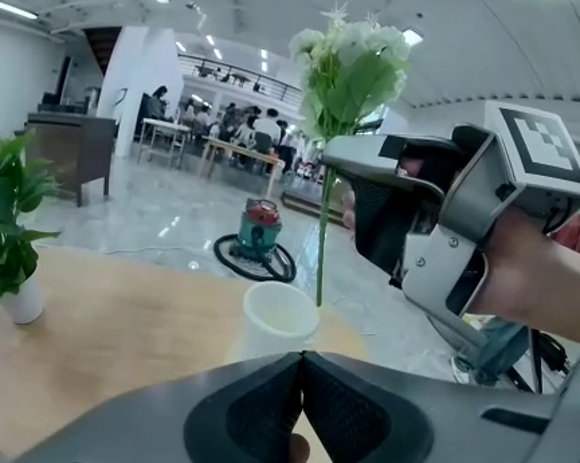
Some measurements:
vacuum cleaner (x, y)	<262, 227>
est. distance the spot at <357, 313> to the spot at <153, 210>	2.06 m
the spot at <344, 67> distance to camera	0.15 m
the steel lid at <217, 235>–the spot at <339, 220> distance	not in this picture
